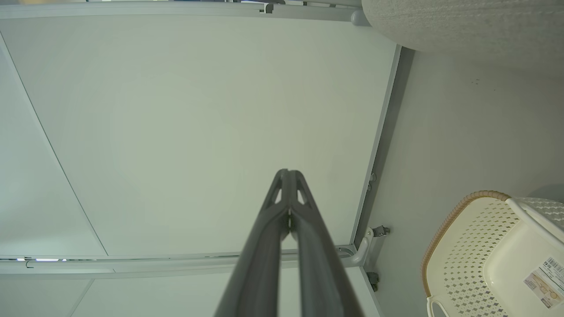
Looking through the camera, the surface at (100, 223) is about 35.7 inches away.
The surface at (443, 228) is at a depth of 16.1 inches.
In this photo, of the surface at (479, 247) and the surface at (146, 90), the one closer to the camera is the surface at (479, 247).
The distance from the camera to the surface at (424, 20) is 9.0 inches.
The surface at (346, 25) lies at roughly 24.7 inches from the camera.
